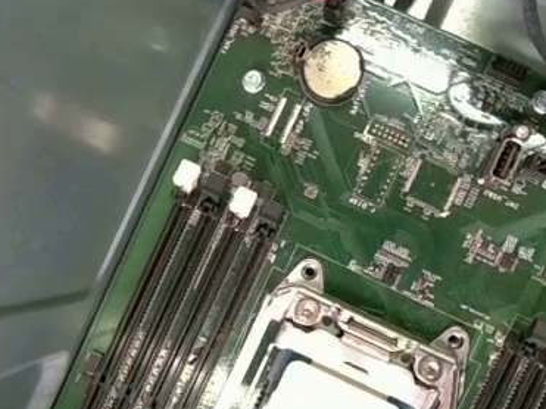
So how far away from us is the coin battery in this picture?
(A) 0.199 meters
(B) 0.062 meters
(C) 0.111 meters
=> A
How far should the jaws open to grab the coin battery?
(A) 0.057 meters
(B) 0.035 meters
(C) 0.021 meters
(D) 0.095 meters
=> C
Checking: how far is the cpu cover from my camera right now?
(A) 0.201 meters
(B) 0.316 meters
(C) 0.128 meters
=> A
